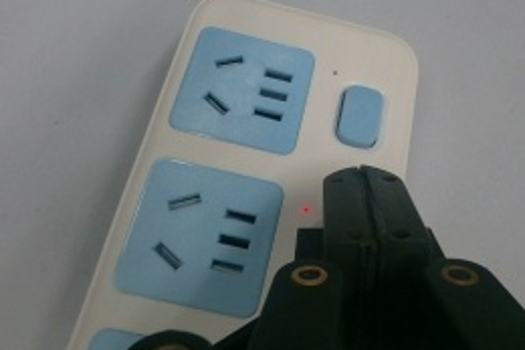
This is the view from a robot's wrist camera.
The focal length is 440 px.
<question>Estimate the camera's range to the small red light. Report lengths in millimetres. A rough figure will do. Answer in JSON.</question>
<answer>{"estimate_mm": 116}</answer>
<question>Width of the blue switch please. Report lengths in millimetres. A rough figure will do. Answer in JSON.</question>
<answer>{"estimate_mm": 12}</answer>
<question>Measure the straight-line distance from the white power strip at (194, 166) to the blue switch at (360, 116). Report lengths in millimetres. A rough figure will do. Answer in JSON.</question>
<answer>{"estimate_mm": 48}</answer>
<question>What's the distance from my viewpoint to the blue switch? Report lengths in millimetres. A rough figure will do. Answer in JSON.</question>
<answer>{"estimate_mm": 126}</answer>
